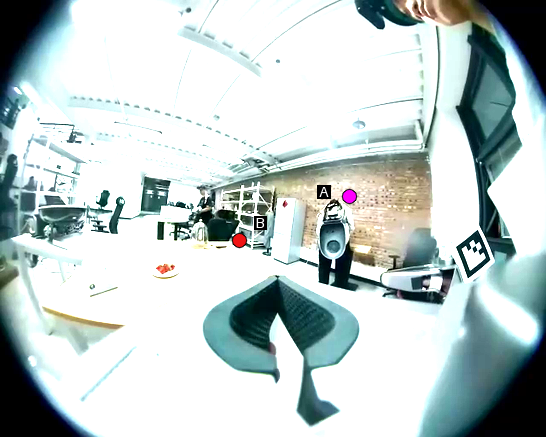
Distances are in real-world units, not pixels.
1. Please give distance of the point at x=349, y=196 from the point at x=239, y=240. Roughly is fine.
375 centimetres
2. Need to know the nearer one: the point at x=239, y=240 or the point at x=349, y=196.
the point at x=349, y=196
